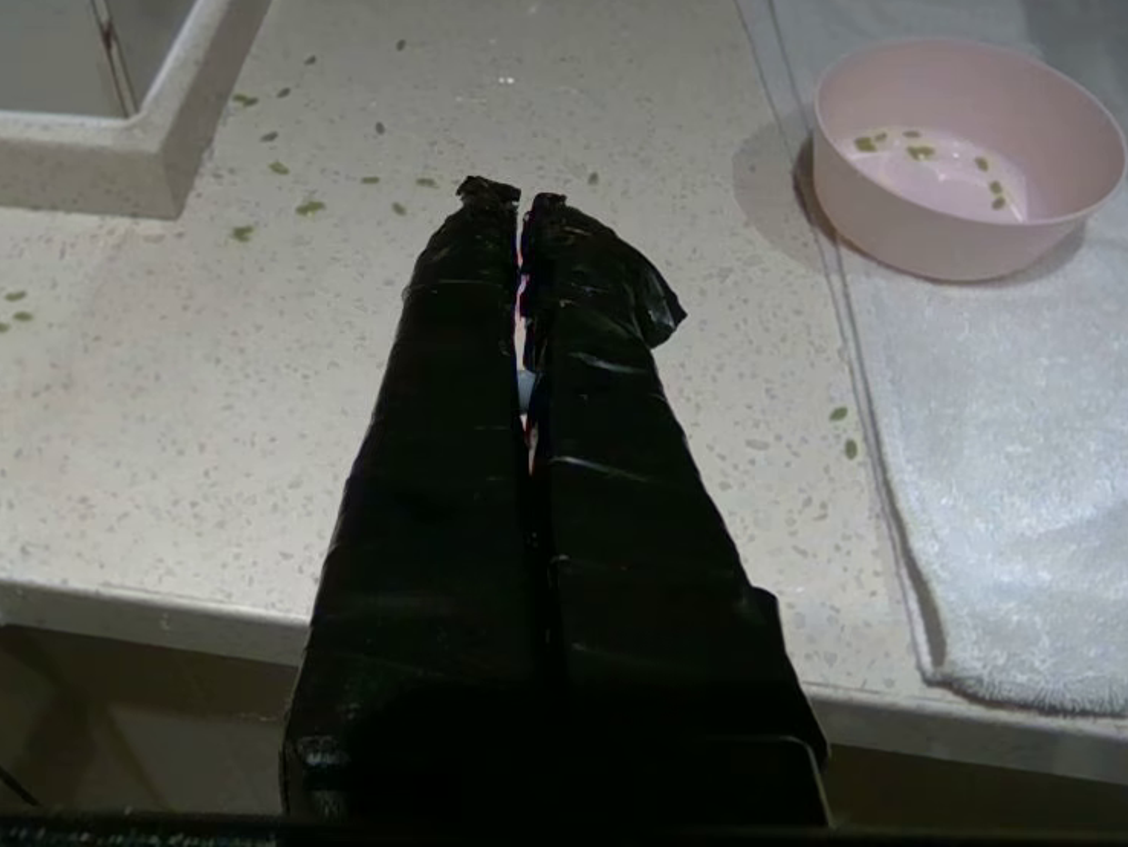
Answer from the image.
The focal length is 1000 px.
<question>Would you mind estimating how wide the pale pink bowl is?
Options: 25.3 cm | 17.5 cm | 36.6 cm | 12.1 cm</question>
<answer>12.1 cm</answer>
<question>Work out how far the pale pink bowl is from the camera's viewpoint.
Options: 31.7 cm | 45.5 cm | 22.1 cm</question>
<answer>45.5 cm</answer>
